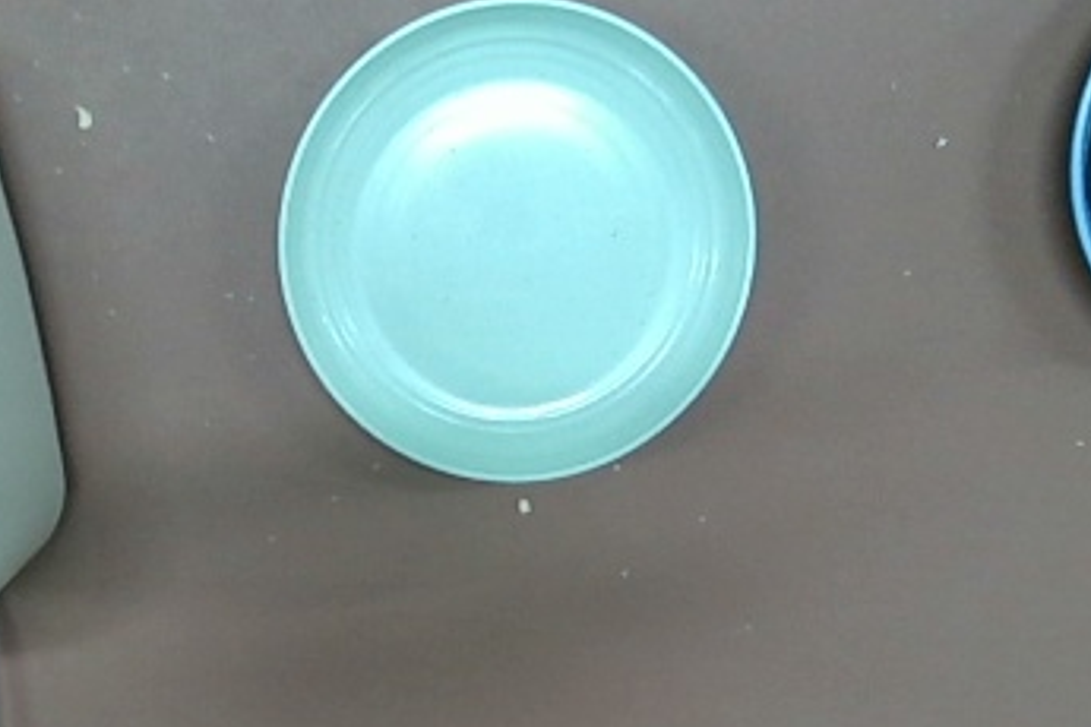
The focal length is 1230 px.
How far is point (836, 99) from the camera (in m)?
0.519
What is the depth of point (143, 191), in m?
0.523
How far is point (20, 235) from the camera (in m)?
0.526
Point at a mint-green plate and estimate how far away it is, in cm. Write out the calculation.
Position in the image: (520, 216)
Endpoints: (279, 238), (754, 238)
Size in the image = 754 − 279 = 475 px
Real size ≈ 19.8 cm
Distance from the camera = focal length × real size ÷ size in the image = 1230 × 19.8 ÷ 475 = 51.3 cm
